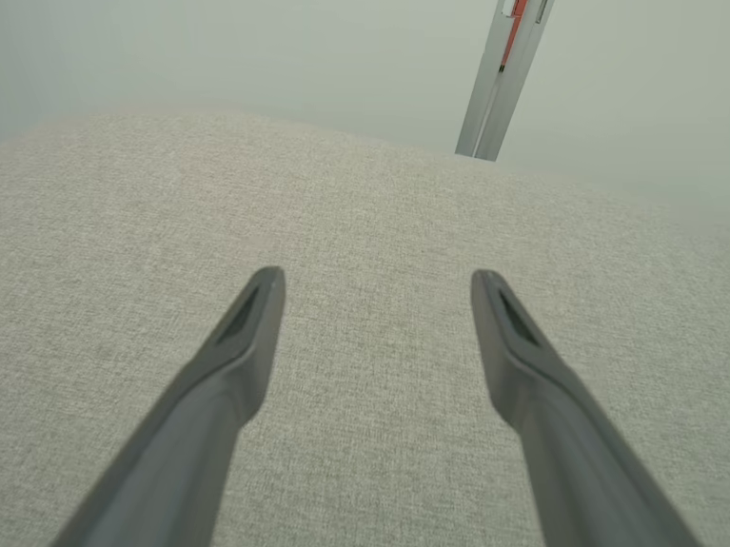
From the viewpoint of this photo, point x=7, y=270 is 24.0cm away.
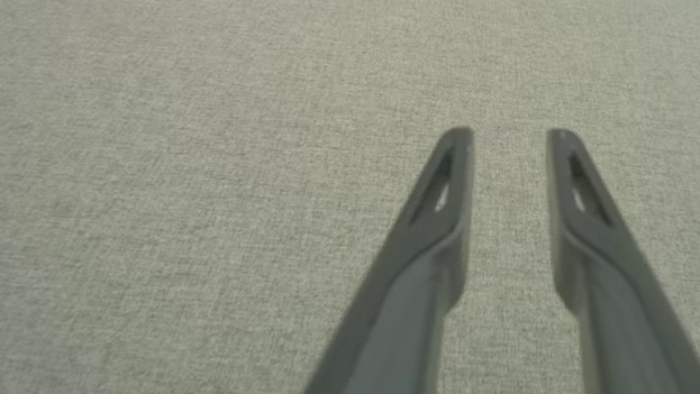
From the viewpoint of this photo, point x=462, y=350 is 18.2cm away.
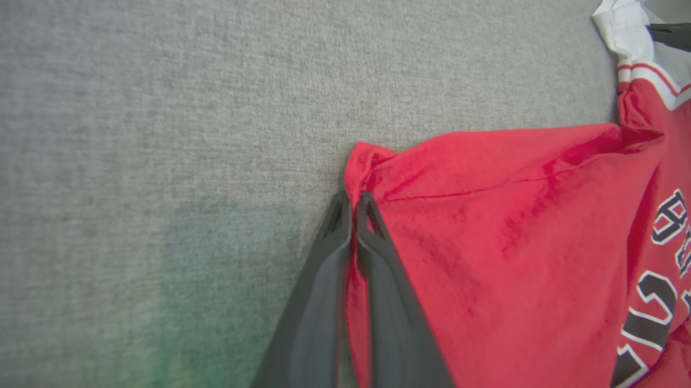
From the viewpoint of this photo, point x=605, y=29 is 18.5cm away.
